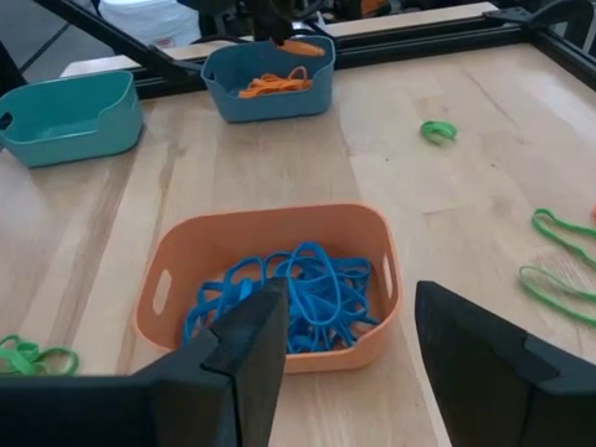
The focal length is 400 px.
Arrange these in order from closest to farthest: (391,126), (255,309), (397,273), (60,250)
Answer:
(255,309)
(397,273)
(60,250)
(391,126)

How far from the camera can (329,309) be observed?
0.810 feet

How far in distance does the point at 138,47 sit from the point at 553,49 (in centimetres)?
54.7

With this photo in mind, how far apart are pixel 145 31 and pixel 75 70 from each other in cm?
155.4

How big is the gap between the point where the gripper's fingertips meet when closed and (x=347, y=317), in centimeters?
14.2

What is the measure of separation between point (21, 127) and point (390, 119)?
1.440 feet

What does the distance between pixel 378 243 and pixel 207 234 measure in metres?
0.121

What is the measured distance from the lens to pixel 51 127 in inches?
20.63

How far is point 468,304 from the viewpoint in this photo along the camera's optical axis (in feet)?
0.279

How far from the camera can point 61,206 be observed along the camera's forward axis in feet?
1.369

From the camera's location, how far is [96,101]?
0.516 metres

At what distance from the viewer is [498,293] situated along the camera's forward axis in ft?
0.914

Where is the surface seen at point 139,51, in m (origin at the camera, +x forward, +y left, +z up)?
(0.541, 0.208, 0.227)

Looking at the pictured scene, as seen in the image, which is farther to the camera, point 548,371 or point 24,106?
point 24,106

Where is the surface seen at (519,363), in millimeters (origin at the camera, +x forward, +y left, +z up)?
(62, -35, -22)

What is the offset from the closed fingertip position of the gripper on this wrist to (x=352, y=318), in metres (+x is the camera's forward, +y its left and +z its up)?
(0.137, -0.017, -0.039)

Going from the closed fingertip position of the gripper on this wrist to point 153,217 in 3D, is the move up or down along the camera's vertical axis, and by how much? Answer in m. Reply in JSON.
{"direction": "up", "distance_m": 0.024}

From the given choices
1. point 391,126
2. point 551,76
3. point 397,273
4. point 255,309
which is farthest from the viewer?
point 551,76

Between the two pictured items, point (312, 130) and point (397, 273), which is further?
point (312, 130)

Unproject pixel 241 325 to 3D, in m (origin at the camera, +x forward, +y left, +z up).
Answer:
(0.075, 0.010, -0.019)

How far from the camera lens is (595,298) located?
0.864 ft

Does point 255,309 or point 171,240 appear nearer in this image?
point 255,309

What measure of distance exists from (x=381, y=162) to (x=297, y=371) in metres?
0.236

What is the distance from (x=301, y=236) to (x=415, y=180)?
0.476 feet

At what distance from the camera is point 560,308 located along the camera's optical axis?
262 mm

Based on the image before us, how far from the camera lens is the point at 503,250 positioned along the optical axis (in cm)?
30.5

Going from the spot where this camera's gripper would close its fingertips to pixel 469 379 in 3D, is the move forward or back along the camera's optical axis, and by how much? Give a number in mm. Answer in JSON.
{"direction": "back", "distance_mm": 32}
